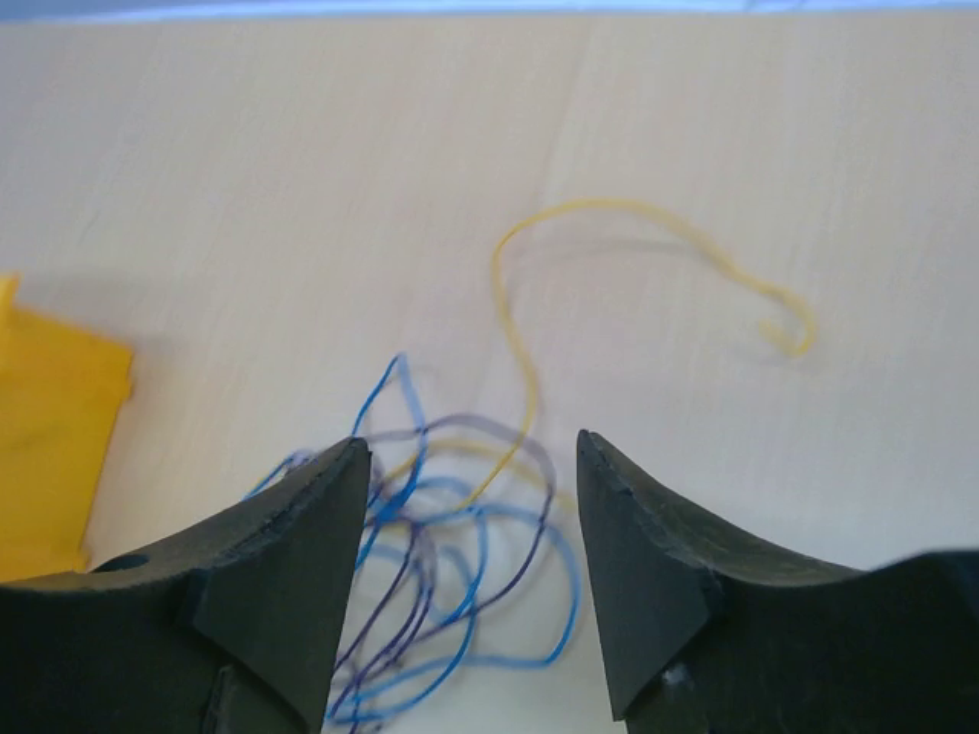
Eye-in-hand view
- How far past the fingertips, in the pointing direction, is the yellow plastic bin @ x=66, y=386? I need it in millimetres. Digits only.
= 98
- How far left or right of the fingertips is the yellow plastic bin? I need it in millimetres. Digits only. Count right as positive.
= -198
